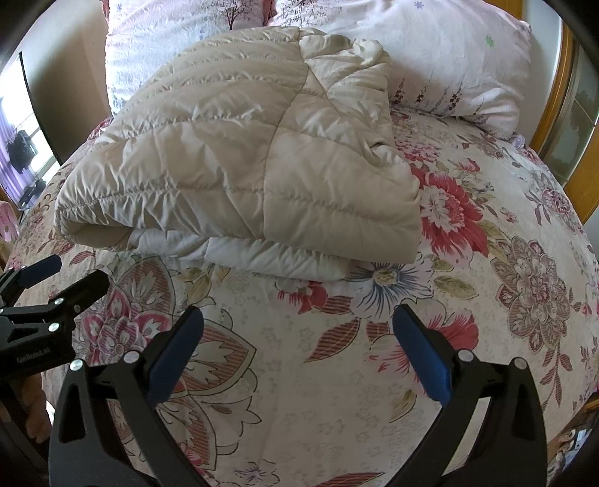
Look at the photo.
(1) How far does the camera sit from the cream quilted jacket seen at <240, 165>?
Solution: Its depth is about 3.7 in.
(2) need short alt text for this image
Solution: Folded cream quilted item on floral bedding
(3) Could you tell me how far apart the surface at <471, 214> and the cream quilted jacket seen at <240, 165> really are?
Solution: Somewhere around 7.7 in.
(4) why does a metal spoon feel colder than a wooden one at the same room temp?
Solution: Metal conducts heat away from your skin faster than wood does.
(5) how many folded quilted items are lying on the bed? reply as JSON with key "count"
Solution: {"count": 1}
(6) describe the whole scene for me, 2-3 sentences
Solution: A folded, cream quilted item, possibly a jacket, lies on a bed with a floral sheet in reds, pinks and browns. Pale patterned pillows sit behind it, and a window with something purple beside it shows at the left. Black gripper fingers with dark blue pads reach in from the bottom of the frame.
